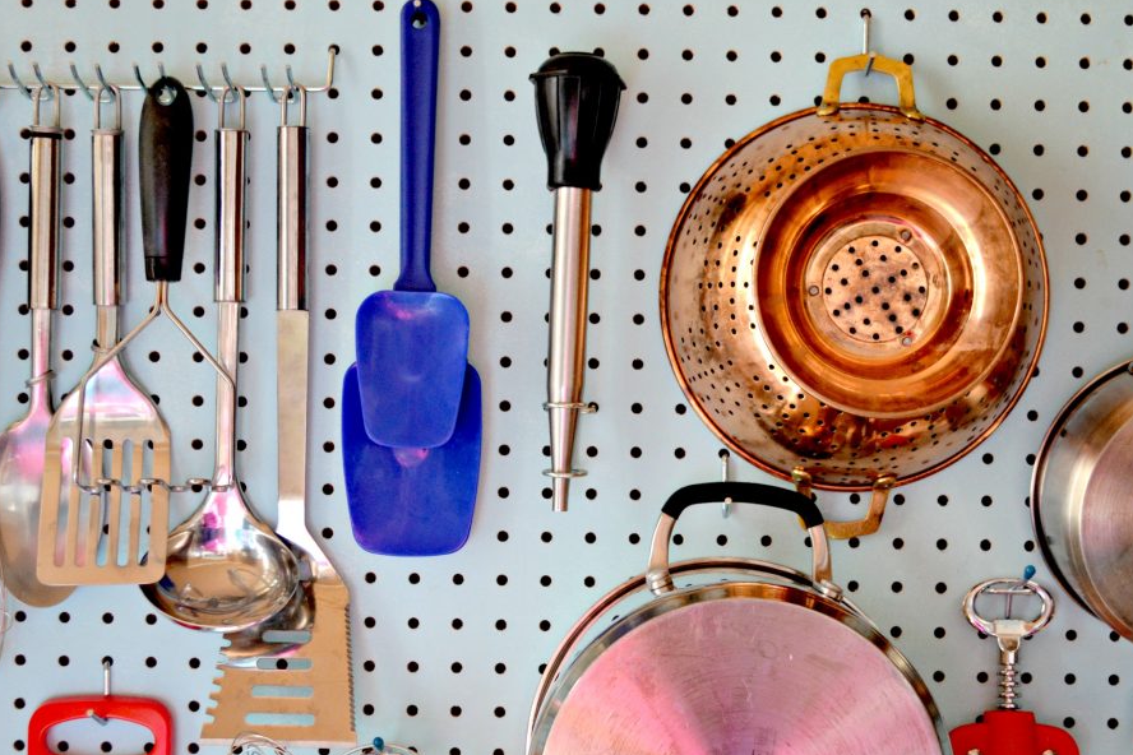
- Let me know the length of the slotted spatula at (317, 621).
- 33.6 centimetres.
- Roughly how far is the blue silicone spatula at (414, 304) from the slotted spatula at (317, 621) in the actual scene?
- 17.3 centimetres.
